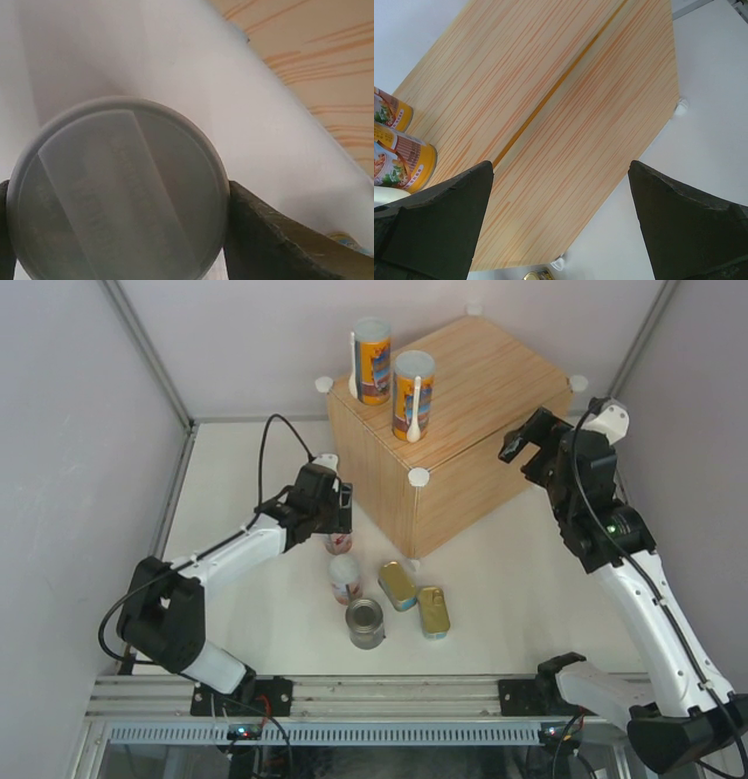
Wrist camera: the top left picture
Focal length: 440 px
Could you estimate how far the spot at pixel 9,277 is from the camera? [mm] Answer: Close to 120mm.
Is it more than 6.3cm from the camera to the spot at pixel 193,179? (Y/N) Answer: Y
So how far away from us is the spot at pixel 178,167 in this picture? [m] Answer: The camera is 0.126m from the spot at pixel 178,167.
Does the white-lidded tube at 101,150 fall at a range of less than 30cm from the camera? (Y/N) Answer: Y
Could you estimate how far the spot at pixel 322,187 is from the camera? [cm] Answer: The camera is 27.5cm from the spot at pixel 322,187.
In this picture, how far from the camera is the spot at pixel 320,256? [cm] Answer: That's 8.7cm.
